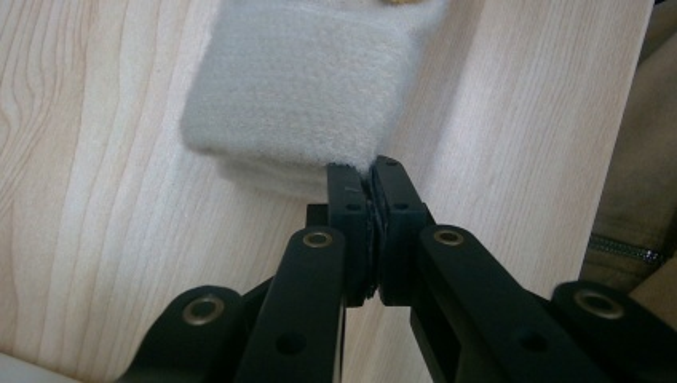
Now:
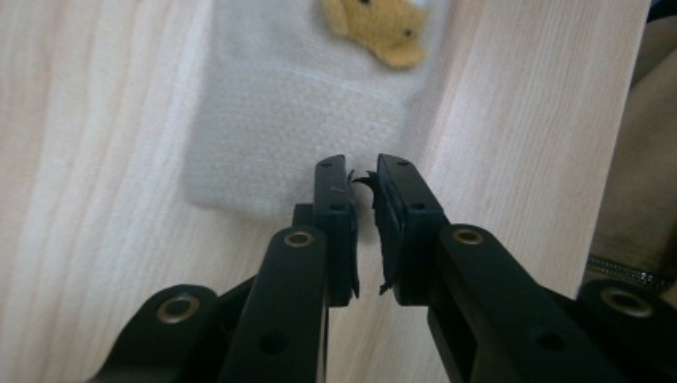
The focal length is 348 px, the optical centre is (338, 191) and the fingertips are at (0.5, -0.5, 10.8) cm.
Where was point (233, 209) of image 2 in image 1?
[251, 183]
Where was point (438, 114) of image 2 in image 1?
[444, 93]
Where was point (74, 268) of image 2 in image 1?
[109, 238]
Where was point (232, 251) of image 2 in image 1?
[250, 222]
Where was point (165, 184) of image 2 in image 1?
[188, 162]
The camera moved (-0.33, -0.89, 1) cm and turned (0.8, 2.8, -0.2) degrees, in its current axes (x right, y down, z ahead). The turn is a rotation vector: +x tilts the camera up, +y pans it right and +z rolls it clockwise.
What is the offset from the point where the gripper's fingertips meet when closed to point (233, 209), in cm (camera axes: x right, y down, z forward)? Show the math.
Match in image 1: (251, 183)
Lens distortion: small
Without the rotation = (251, 183) rotated by (-0.8, -2.8, 0.2) degrees = (233, 187)
Disparity in y = 187 − 209 = -22 px
Pixels from centre = 187 − 191 = -4 px
Depth = (focal length × move down − pixels from centre × move ahead) ÷ disparity = (348 × (-0.89) − (-4) × 1) ÷ (-22) = (-309.72 − (-4)) ÷ (-22) = -305.72 ÷ (-22) = 13.9 cm
Right of the camera = (x − centre x) × depth ÷ focal length = (233 − 338) × 13.9 ÷ 348 = -4.2 cm
Down from the camera = (y − centre y) × depth ÷ focal length = (209 − 191) × 13.9 ÷ 348 = 0.7 cm
Offset = (right, down, depth) − fingertips = (-4.2, 0.7, 13.9) − (0.5, -0.5, 10.8) = (-4.7, 1.2, 3.1) cm
Would closing now pinch that exact spot? no
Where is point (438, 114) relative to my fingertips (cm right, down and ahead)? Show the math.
Match in image 1: (444, 93)
Lens distortion: small
Without the rotation = (444, 93) rotated by (-0.8, -2.8, 0.2) degrees = (426, 100)
Disparity in y = 100 − 114 = -14 px
Pixels from centre = 100 − 191 = -91 px
Depth = (focal length × move down − pixels from centre × move ahead) ÷ disparity = (348 × (-0.89) − (-91) × 1) ÷ (-14) = (-309.72 − (-91)) ÷ (-14) = -218.72 ÷ (-14) = 15.6 cm
Right of the camera = (x − centre x) × depth ÷ focal length = (438 − 338) × 15.6 ÷ 348 = 4.5 cm
Down from the camera = (y − centre y) × depth ÷ focal length = (114 − 191) × 15.6 ÷ 348 = -3.5 cm
Offset = (right, down, depth) − fingertips = (4.5, -3.5, 15.6) − (0.5, -0.5, 10.8) = (4.0, -3.0, 4.8) cm
Would closing now pinch that exact spot? no
